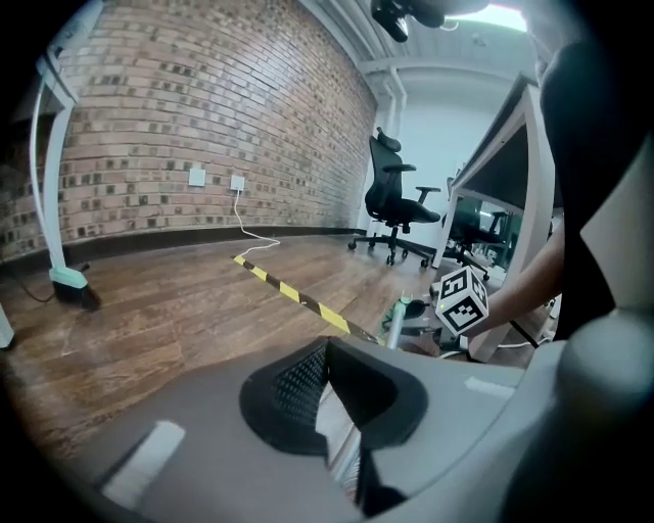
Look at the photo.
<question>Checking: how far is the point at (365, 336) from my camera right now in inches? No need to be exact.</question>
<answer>14 in</answer>
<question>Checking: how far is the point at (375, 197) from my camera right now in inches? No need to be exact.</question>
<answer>45 in</answer>
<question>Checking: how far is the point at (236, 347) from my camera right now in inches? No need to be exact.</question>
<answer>10 in</answer>
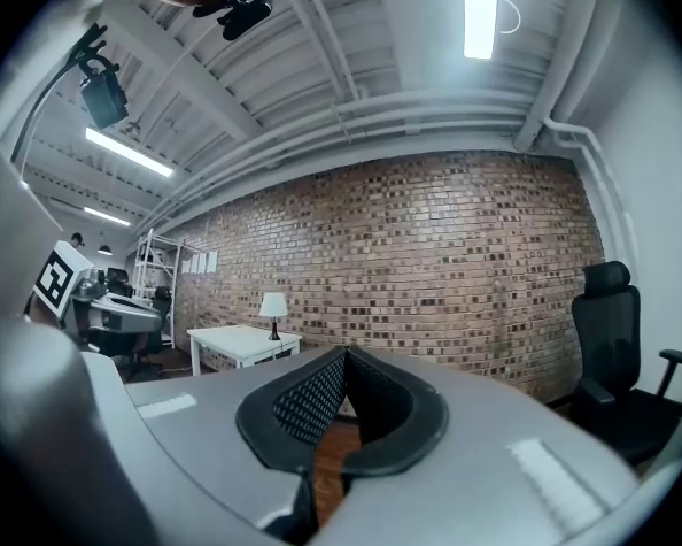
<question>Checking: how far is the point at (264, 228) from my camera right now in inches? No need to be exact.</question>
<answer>70 in</answer>
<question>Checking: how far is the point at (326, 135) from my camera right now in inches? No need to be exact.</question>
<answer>55 in</answer>
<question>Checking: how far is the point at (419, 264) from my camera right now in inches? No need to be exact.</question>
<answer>48 in</answer>
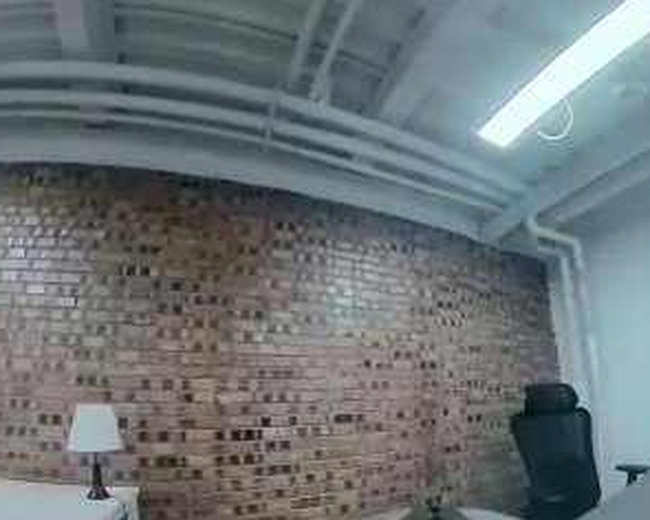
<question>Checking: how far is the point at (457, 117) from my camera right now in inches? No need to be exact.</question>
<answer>84 in</answer>
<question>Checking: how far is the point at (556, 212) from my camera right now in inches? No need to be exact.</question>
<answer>81 in</answer>
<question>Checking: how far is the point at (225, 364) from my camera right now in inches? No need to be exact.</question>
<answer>64 in</answer>
